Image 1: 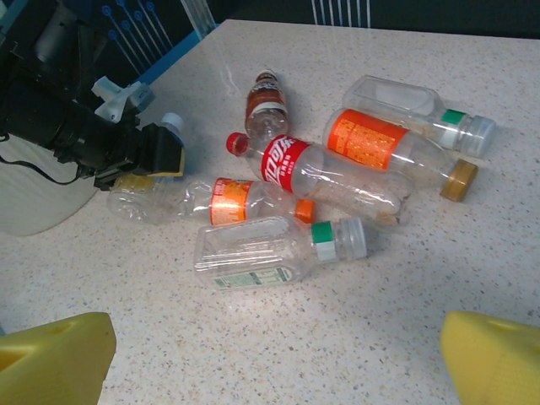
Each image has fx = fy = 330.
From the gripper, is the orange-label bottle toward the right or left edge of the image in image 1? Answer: right
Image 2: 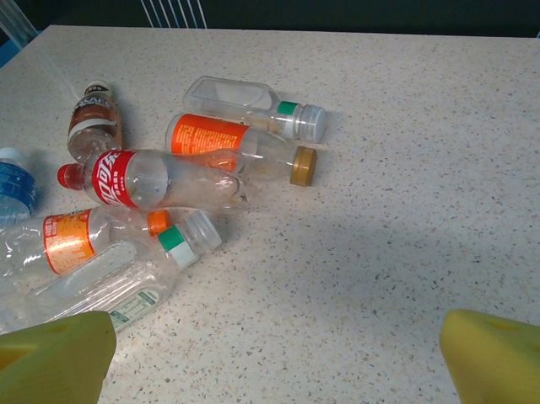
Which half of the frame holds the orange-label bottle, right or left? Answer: left
